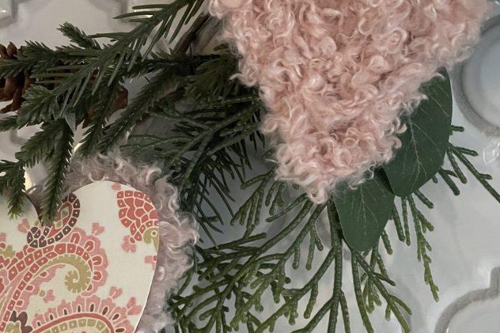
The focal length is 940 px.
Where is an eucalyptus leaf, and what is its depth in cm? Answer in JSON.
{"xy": [423, 139], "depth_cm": 33.9}
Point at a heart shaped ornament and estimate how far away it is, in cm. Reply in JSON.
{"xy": [50, 309], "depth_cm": 35.9}
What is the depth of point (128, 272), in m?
0.349
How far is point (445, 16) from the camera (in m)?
0.309
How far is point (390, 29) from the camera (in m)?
0.306
